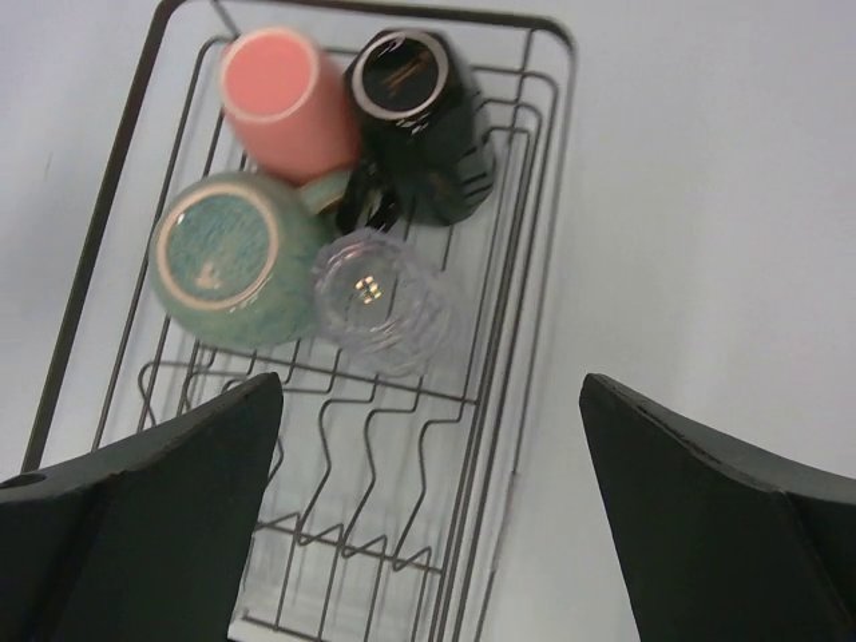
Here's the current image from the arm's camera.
Input: What forward advance puts the fingertips level with the black cup in millimetres?
Output: 158 millimetres
Input: Determine whether the gripper is lined up with the pink mug to a tolerance of 40 millimetres. Answer yes or no.
Output: No
Input: Is the rack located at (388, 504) to the gripper's left or to its right?
Output: Left
Input: How far ahead along the tool axis is the pink mug from the TCP in millimetres?
Output: 178 millimetres
Input: hand lined up w/ the black cup to within 20 millimetres? Answer yes or no.
Output: No
